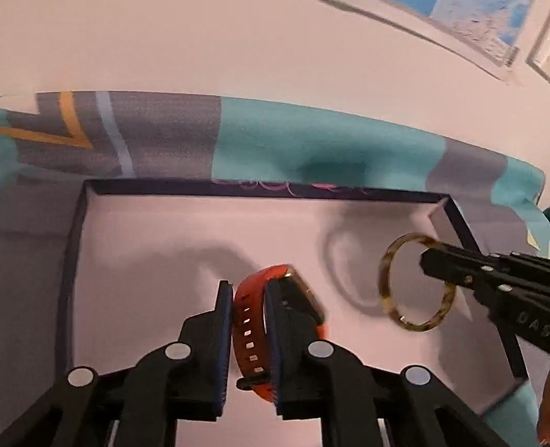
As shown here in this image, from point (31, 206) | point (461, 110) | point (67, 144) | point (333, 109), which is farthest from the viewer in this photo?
point (461, 110)

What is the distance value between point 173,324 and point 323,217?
0.435 ft

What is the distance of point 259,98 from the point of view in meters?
0.244

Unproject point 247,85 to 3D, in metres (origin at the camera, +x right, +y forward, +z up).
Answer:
(-0.020, 0.232, 0.108)

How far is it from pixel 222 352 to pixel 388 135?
273 millimetres

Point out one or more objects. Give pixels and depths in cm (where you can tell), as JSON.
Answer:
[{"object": "orange watch", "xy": [250, 330]}, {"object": "tortoiseshell bangle", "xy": [384, 283]}, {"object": "shallow dark blue tray", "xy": [77, 268], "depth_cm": 14.3}]

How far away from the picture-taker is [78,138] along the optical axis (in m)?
0.203

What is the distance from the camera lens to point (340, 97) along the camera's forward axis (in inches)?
10.27

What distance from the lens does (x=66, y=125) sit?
0.190m

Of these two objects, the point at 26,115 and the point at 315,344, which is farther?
the point at 26,115

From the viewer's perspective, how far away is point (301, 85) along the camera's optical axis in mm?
243

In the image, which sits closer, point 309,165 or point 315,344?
point 315,344

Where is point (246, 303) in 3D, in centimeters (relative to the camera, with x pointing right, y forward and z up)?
(-1.1, 12.3, -3.2)

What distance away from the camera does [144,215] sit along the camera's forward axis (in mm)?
190

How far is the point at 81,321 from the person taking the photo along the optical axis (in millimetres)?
134

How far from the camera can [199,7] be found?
6.81 inches

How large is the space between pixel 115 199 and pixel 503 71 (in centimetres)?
41.0

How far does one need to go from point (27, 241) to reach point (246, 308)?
0.484 feet
